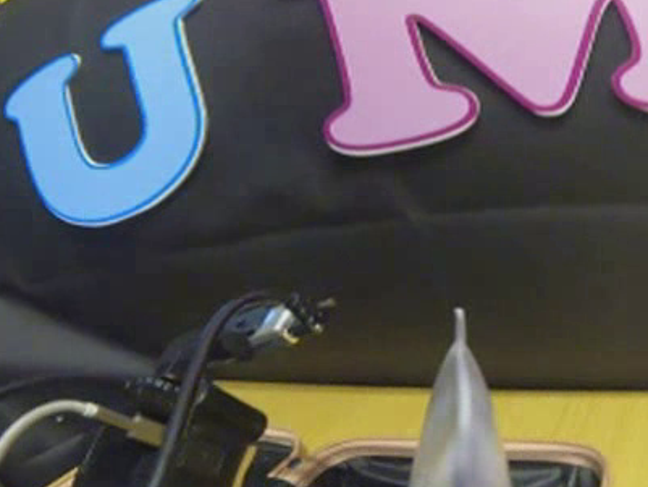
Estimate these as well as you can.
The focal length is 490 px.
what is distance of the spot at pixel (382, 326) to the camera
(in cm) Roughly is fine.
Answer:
The distance from the camera to the spot at pixel (382, 326) is 48cm.
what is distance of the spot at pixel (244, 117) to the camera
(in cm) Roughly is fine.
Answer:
The distance from the camera to the spot at pixel (244, 117) is 46cm.
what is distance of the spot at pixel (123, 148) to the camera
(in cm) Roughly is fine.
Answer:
The distance from the camera to the spot at pixel (123, 148) is 53cm.
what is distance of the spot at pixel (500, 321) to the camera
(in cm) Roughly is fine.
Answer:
The distance from the camera to the spot at pixel (500, 321) is 41cm.
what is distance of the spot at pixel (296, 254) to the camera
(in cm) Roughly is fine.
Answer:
The distance from the camera to the spot at pixel (296, 254) is 50cm.
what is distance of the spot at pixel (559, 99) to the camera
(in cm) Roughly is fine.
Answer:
The distance from the camera to the spot at pixel (559, 99) is 31cm.
